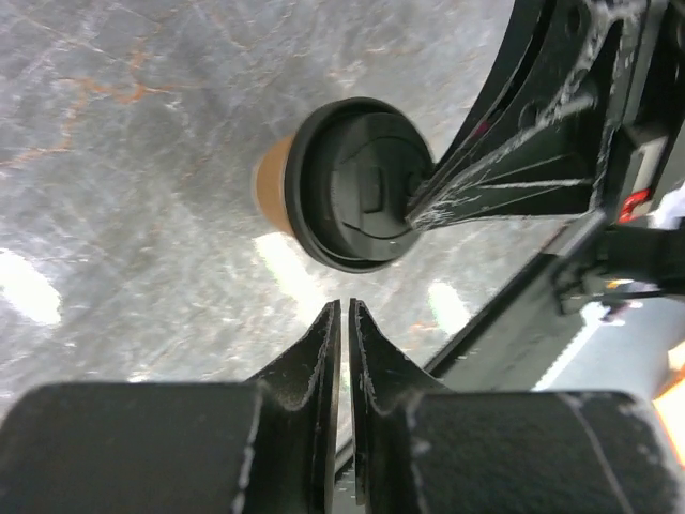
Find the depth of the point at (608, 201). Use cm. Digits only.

16.9

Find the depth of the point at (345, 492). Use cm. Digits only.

35.6

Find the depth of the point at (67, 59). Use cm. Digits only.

21.6

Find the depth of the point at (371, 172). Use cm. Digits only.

19.5

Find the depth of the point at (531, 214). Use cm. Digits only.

19.2

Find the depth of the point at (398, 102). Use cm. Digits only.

32.7

